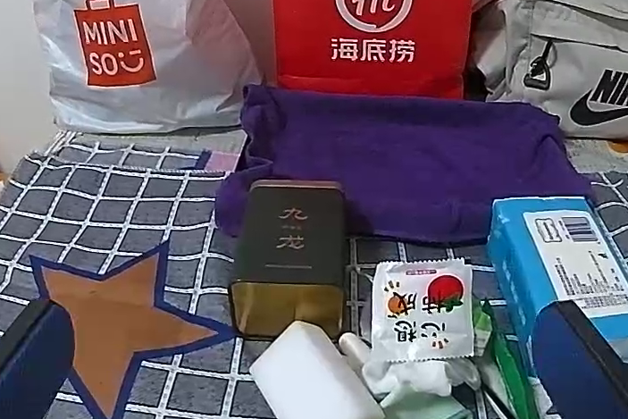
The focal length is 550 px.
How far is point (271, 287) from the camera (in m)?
0.36
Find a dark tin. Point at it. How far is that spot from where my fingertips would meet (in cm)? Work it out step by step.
Where the fingertips would meet: pixel (303, 291), depth ≈ 13.1 cm
Dark tin: pixel (288, 256), depth ≈ 37.5 cm
Ahead = object depth - fingertip depth = 37.5 - 13.1 = 24.4 cm
Right of the fingertips ≈ -1.1 cm
Down from the fingertips ≈ 4.0 cm
Distance = sqrt(ahead^2 + right^2 + down^2) = sqrt(24.4^2 + (-1.1)^2 + 4.0^2) = 24.8 cm
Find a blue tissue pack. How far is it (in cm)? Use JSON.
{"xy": [567, 269], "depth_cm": 36.1}
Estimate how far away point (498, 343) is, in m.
0.34
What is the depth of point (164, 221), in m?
0.50
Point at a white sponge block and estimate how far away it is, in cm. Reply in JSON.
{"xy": [318, 389], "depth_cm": 30.2}
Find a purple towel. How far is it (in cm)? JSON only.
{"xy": [403, 162], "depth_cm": 58.3}
